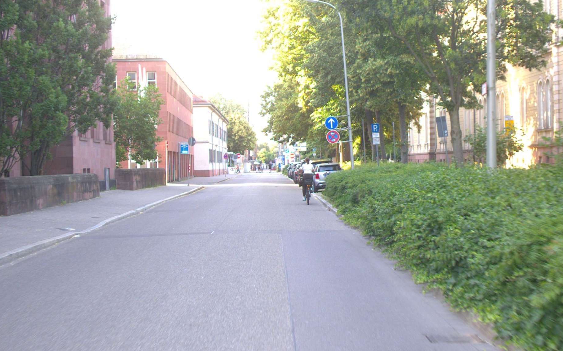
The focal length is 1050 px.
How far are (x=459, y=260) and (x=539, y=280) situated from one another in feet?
9.02

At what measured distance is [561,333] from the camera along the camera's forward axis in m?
7.60

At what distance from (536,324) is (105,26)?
30.6m

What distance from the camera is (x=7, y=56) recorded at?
30.5 m

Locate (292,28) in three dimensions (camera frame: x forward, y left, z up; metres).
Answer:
(66.47, -0.67, 9.30)

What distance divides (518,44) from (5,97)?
50.9 ft

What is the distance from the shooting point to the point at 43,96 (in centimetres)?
3525

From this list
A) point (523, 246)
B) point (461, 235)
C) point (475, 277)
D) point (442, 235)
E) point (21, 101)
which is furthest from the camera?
point (21, 101)

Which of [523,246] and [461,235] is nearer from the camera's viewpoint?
[523,246]

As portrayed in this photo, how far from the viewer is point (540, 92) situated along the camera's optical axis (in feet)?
241

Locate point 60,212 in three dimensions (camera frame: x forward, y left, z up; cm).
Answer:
(3113, 657, -108)

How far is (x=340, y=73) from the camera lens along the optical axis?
55.5 meters

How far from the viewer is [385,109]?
57.5 meters

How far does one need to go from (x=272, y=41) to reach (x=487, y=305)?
63.3 metres

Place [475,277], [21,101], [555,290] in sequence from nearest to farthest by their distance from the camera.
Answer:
[555,290] → [475,277] → [21,101]

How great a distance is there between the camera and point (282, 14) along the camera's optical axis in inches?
2710

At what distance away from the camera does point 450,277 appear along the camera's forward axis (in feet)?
38.7

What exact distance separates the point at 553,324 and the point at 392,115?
163 feet

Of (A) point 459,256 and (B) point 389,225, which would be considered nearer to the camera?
(A) point 459,256

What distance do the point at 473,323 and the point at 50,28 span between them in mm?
29535

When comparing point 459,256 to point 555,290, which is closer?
point 555,290

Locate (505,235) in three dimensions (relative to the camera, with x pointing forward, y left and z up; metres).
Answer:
(11.19, -2.39, -0.64)

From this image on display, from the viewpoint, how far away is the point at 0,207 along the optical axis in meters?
28.3
